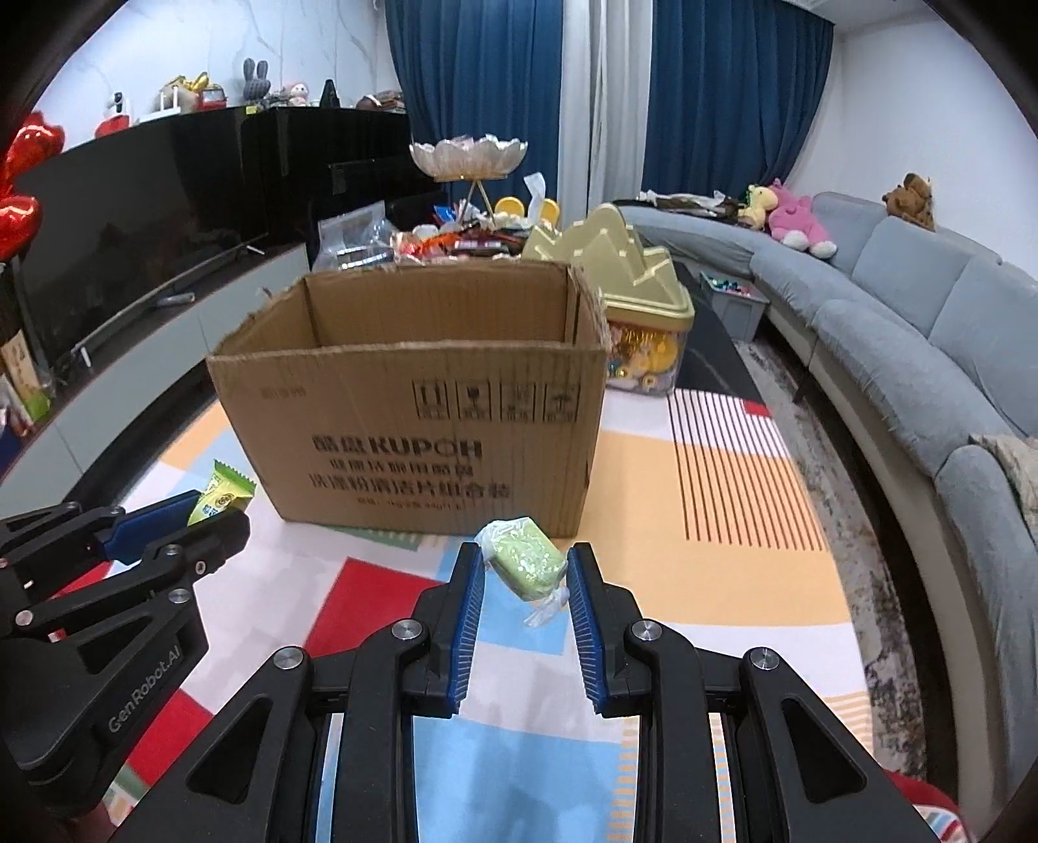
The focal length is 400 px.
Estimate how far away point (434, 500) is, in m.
0.248
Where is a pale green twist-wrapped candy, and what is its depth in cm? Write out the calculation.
Pixel: (524, 557)
Opposite edges: (499, 520), (559, 609)
Apparent size = √((559 − 499)² + (609 − 520)²) = 107 px
Actual size ≈ 3.3 cm
Distance from the camera = focal length × actual size / apparent size = 400 × 3.3 / 107 = 12.3 cm
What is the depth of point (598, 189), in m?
2.122
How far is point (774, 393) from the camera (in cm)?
120.3
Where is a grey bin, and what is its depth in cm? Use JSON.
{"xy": [740, 314], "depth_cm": 144.2}
